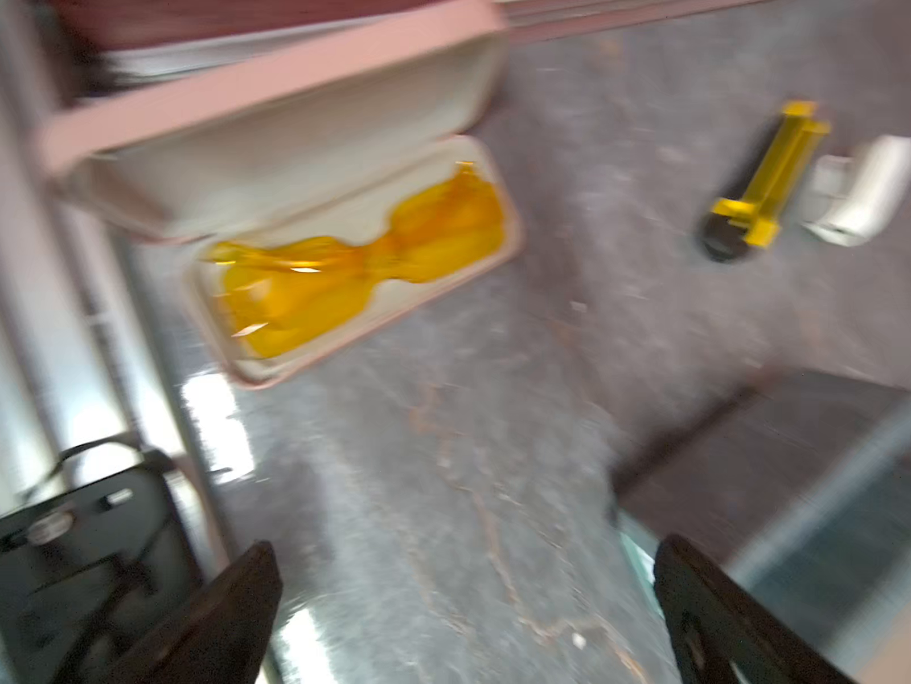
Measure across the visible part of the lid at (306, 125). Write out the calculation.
True size ~ 16.4 cm
Endpoints: (69, 195), (499, 69)
Size in the image = sqrt((499 - 69)**2 + (195 - 69)**2) = 448 px
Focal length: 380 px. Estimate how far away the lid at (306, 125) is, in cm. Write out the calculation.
Distance from the camera = focal length * true size / size in the image = 380 * 16.4 / 448 = 13.9 cm
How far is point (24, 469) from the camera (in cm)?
16.6
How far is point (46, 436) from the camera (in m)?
0.170
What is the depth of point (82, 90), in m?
0.183
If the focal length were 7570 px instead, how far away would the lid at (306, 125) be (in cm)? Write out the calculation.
Distance from the camera = focal length * true size / size in the image = 7570 * 16.4 / 448 = 277.1 cm
